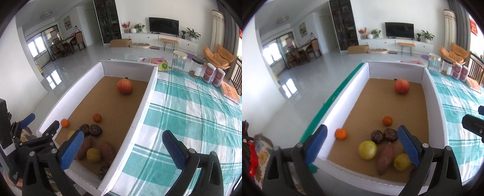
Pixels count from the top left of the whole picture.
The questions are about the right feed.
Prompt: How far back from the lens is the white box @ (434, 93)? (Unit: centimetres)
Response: 23 cm

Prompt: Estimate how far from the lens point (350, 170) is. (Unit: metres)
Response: 0.18 m

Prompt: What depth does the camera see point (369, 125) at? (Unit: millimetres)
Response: 295 mm

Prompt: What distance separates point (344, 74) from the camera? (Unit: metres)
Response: 1.87 m

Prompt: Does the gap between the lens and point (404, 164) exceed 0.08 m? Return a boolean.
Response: True

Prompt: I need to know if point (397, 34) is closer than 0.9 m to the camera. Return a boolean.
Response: False

